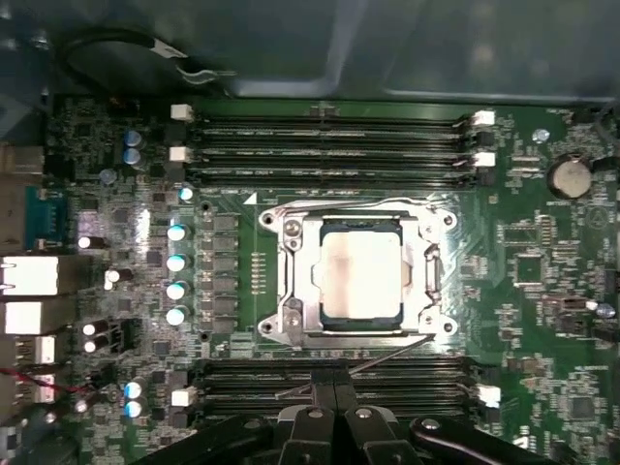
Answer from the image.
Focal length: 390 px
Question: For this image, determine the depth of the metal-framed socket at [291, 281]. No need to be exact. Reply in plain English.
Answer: Roughly 194 millimeters.

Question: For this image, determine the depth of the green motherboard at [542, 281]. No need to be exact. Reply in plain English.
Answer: Roughly 205 millimeters.

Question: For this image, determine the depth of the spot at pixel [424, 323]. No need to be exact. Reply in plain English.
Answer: Roughly 195 millimeters.

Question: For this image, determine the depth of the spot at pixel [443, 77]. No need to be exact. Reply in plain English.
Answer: Roughly 179 millimeters.

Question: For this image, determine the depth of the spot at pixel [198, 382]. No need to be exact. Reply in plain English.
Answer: Roughly 185 millimeters.

